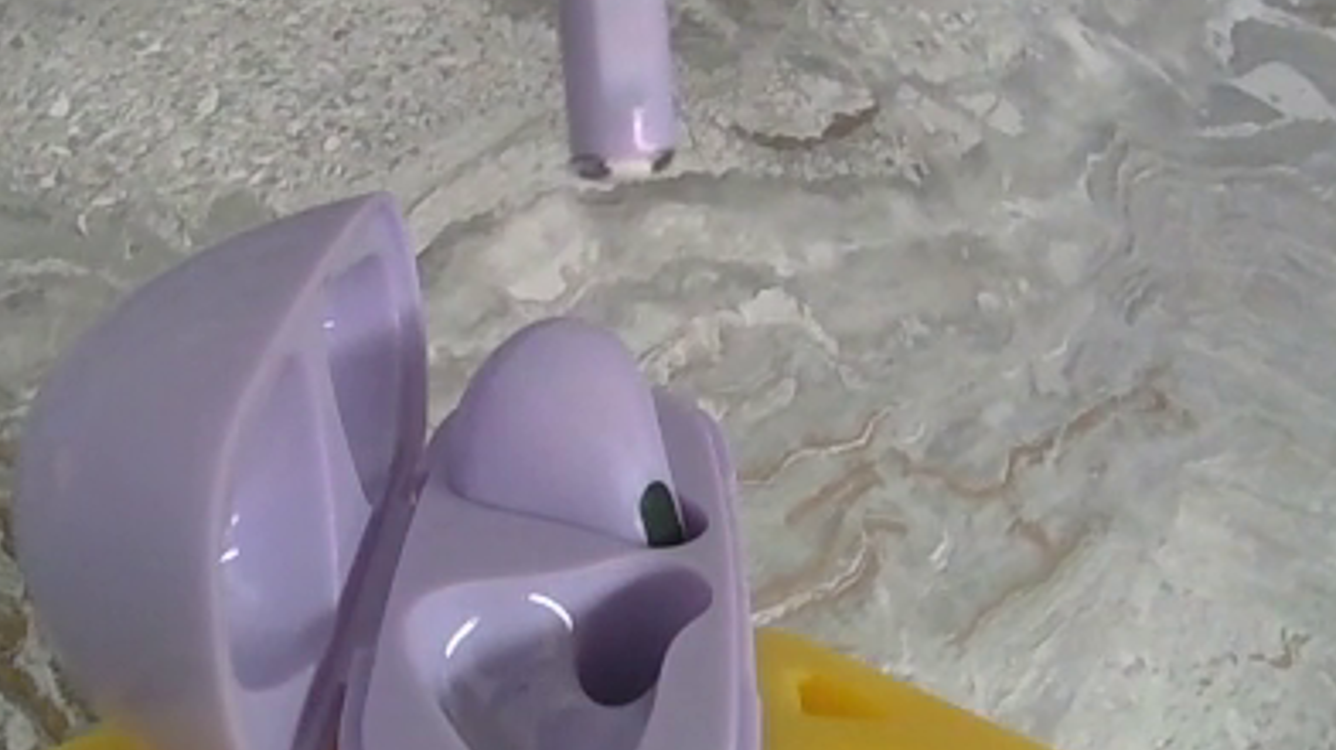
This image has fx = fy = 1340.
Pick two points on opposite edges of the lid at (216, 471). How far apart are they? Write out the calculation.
Actual span ~ 2.9 cm
Edge pixels: (130, 730), (301, 216)
Apparent span = sqrt((301 - 130)**2 + (730 - 216)**2) = 542 px
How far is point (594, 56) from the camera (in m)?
0.074
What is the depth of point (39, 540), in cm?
6.5
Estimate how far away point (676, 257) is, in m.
0.233
